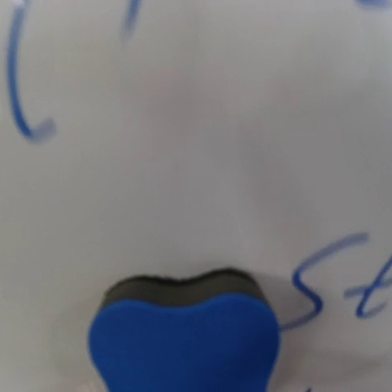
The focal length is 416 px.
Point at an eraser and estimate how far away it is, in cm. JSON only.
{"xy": [185, 342], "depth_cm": 8.7}
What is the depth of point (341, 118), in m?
0.092
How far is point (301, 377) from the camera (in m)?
0.109
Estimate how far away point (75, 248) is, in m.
0.095
